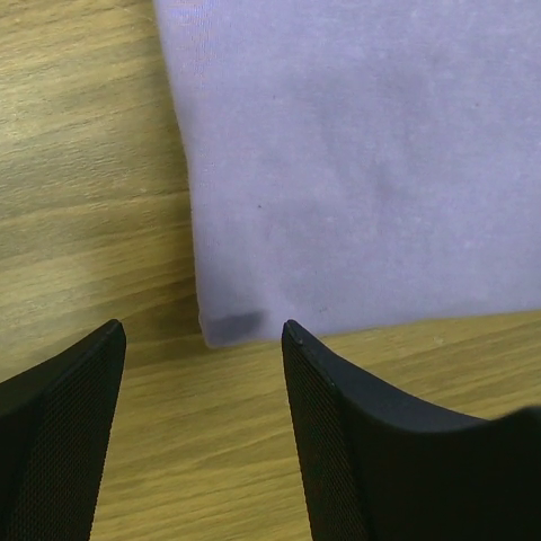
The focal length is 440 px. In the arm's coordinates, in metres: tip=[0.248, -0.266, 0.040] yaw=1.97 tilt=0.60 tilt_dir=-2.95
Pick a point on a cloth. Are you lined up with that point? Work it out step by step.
Cloth: pixel (380, 147)
Where the gripper would land if it went straight down: (194, 305)
Error right in the image ≈ 0.071 m
Error up in the image ≈ 0.060 m
Image right, in the arm's axes = (cos(yaw), sin(yaw)) = (cos(1.97), sin(1.97)) = (-0.389, 0.921)
Image up, in the arm's axes = (-sin(yaw), cos(yaw)) = (-0.921, -0.389)
Move = error right × image right + error up × image up = 0.071 × (-0.389, 0.921) + 0.060 × (-0.921, -0.389) = (-0.083, 0.042) m
Goal = tip + move = (0.248, -0.266) + (-0.083, 0.042) = (0.165, -0.224) m
Distance to move = √((-0.083)² + 0.042²) = 0.093 m
Lined up (within 0.02 m)? 0.093 ≥ 0.02, so no
